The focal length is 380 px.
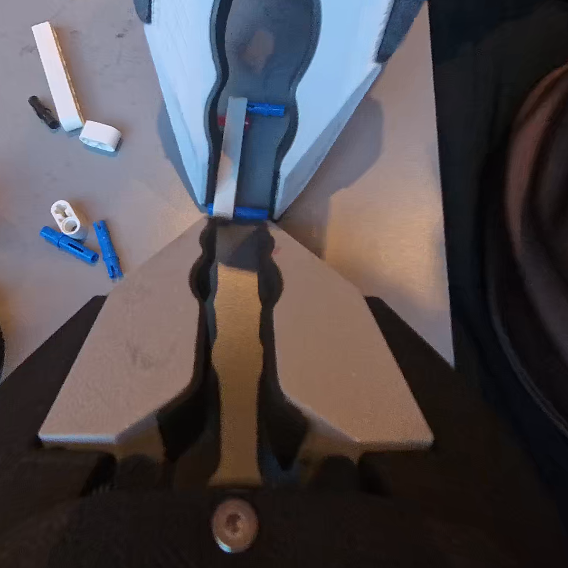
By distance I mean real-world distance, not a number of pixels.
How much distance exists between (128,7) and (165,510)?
0.206m

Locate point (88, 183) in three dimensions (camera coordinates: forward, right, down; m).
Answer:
(0.149, -0.083, -0.043)

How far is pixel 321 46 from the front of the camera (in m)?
0.110

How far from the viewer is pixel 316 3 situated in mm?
107

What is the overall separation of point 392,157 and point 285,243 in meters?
0.081

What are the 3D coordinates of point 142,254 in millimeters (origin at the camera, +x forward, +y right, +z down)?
(147, -57, -13)

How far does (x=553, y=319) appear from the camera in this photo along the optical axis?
0.720 feet

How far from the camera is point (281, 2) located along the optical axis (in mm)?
175

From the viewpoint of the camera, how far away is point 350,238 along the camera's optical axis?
0.521 ft

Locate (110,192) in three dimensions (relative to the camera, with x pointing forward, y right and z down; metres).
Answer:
(0.149, -0.073, -0.039)

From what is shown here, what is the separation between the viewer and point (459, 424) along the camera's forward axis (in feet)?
0.237

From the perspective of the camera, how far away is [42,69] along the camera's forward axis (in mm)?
155

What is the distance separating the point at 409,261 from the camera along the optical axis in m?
0.160

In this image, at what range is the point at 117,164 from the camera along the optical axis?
15.2cm
